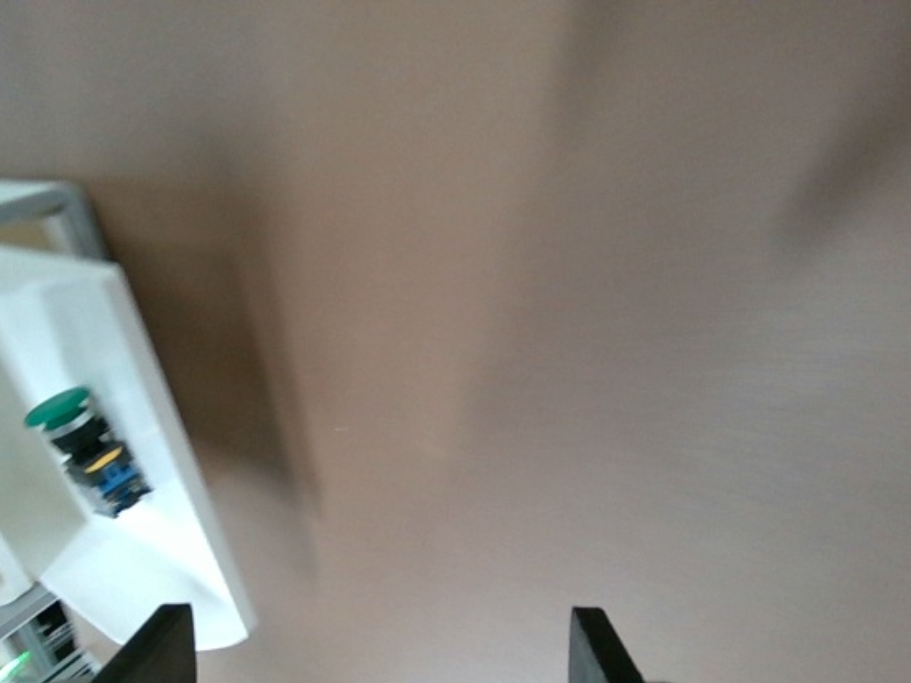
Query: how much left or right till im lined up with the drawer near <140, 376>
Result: 14.0 centimetres left, more or less.
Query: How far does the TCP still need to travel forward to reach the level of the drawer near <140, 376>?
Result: Approx. 17.9 centimetres.
